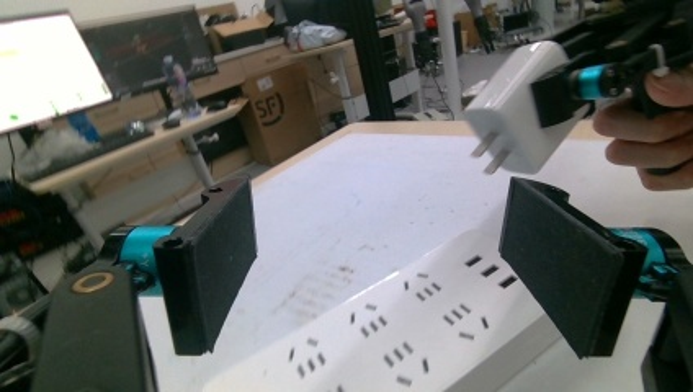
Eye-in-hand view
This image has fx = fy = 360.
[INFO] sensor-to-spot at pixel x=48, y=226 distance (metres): 2.19
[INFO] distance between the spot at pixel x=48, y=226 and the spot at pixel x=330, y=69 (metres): 2.18
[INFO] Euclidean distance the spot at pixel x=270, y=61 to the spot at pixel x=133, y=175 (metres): 1.28
